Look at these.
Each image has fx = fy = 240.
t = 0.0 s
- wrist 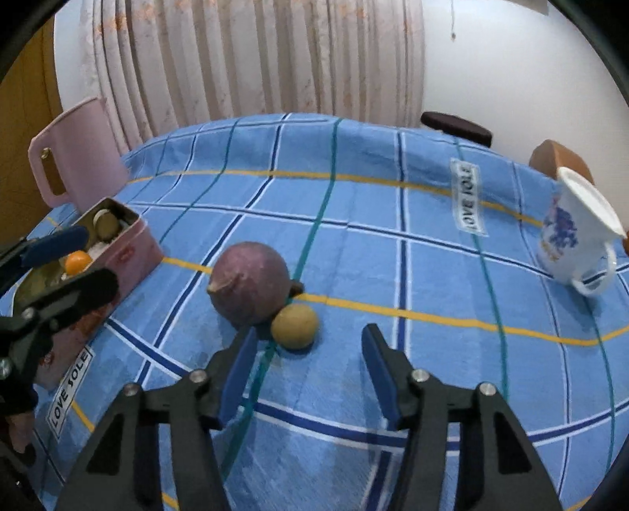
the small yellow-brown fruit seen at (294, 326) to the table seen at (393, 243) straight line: 0.11 m
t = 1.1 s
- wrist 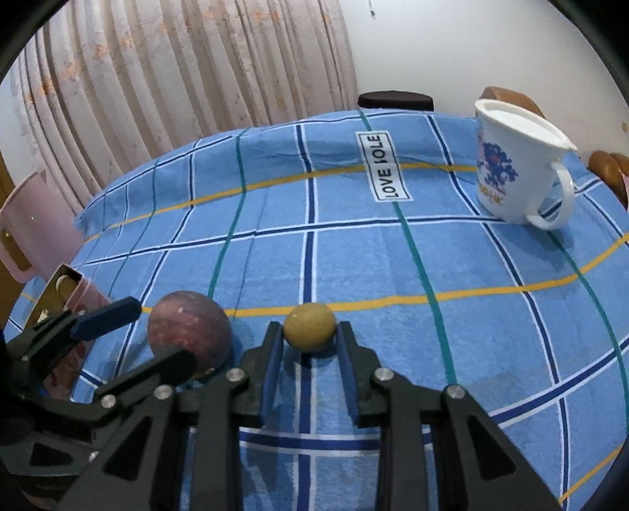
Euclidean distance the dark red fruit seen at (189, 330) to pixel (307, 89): 1.98 m
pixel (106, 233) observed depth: 0.31 m
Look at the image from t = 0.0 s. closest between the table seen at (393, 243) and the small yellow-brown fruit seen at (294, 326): the small yellow-brown fruit
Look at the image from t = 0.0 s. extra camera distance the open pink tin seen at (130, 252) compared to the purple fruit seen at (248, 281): 0.04 m
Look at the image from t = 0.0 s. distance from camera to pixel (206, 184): 0.29 m
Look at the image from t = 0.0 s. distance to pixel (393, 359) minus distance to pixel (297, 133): -0.18 m
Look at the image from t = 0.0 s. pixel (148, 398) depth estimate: 0.06 m
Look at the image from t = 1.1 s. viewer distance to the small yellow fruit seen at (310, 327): 0.11 m
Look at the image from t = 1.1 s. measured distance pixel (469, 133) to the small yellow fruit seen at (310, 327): 0.28 m
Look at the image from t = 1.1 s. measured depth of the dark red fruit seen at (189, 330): 0.10 m
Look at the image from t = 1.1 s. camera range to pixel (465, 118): 0.20 m
